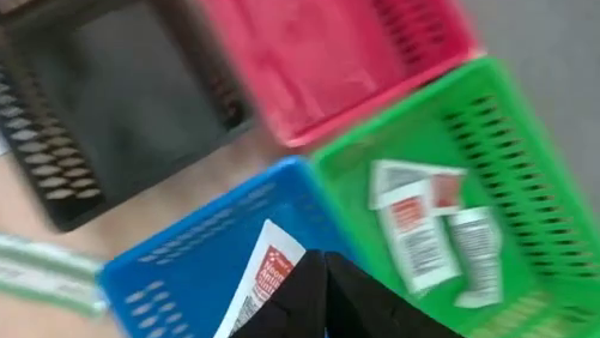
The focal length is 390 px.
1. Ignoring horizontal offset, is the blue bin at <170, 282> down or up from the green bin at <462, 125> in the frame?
down
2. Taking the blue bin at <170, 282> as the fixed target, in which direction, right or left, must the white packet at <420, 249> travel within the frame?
left
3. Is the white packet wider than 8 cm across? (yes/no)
No
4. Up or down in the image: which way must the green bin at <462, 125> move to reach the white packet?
down
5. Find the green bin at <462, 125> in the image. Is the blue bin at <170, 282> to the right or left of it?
left
